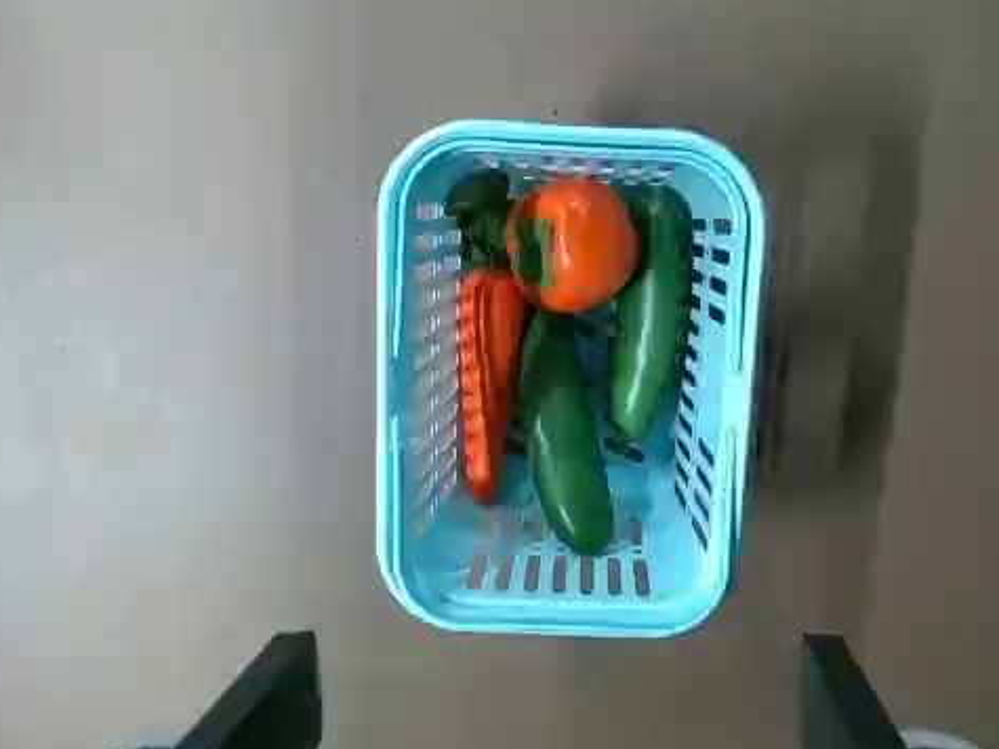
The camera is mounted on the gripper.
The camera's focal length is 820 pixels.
the shopping basket span across (cm) = 19.9
3D distance between the shopping basket at (545,611) and the tomato at (568,243) (cm) = 21.2
